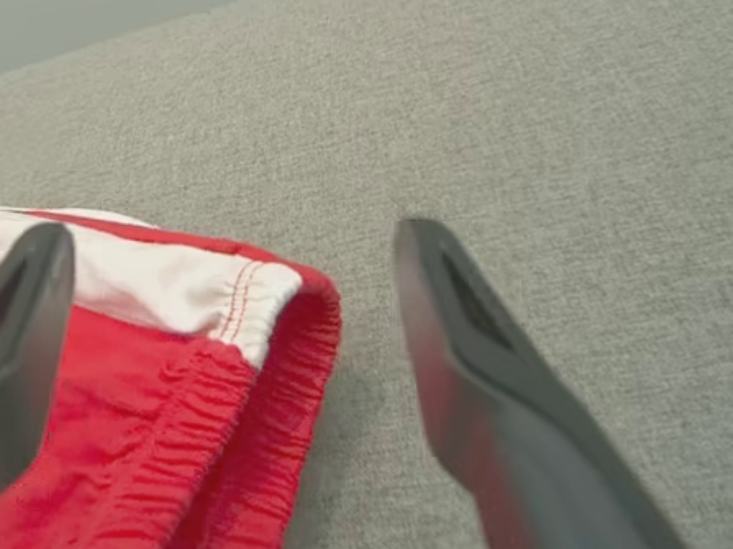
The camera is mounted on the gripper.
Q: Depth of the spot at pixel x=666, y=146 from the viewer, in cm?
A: Approximately 25.7 cm.
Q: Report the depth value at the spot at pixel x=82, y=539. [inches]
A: Approximately 6.0 in.
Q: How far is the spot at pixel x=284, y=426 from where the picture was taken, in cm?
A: Approximately 19.4 cm.
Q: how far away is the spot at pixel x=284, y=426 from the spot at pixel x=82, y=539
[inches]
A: Approximately 2.2 in.
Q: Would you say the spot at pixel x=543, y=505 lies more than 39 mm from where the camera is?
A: Yes.
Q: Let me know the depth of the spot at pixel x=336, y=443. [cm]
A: Approximately 21.3 cm.
